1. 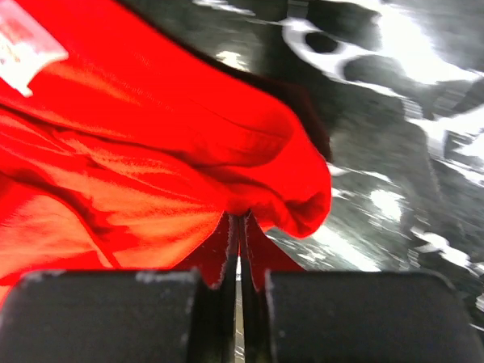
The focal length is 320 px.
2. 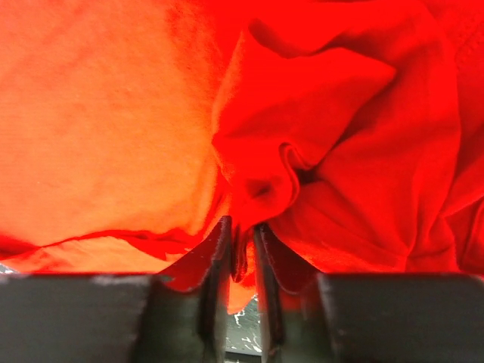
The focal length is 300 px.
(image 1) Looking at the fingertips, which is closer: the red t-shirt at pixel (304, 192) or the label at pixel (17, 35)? The red t-shirt.
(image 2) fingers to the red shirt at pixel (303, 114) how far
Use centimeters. 6.1 cm.
